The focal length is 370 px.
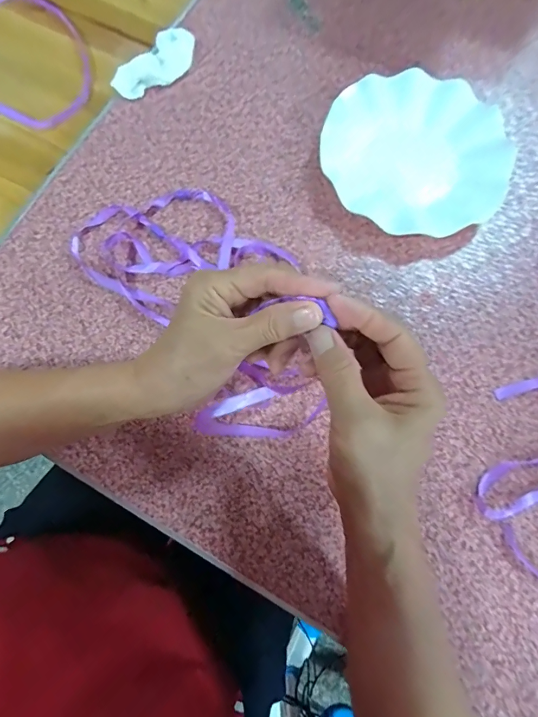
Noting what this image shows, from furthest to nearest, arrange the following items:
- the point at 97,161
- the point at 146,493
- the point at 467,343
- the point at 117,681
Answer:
the point at 97,161 > the point at 467,343 > the point at 146,493 > the point at 117,681

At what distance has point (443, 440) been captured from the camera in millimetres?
324

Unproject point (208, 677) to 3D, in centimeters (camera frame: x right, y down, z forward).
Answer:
(-4.5, 23.7, 27.6)

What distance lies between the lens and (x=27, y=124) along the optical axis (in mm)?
435

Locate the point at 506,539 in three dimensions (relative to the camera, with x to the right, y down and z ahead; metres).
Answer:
(0.196, 0.149, 0.306)

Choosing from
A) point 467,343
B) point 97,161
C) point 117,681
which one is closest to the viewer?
point 117,681

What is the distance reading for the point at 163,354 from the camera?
0.791ft

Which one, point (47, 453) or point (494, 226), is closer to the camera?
point (47, 453)

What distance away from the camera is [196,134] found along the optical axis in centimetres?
39.6

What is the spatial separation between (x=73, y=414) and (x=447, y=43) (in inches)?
21.11

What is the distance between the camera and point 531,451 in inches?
12.72

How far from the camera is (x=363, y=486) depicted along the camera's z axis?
204 millimetres

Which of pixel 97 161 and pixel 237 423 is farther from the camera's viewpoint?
pixel 97 161

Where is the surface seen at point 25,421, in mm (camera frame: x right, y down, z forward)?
(-175, 45, 267)

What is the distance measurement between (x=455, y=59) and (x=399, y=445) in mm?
453

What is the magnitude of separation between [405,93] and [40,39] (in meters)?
0.46

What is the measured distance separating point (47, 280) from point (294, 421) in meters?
0.27

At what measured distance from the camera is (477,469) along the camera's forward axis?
12.49 inches

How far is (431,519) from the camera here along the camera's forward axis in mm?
310

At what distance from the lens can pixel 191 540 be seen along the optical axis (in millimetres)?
305

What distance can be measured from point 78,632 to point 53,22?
2.173 feet

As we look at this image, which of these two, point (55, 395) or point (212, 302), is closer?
point (212, 302)

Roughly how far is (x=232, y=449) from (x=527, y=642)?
274 millimetres
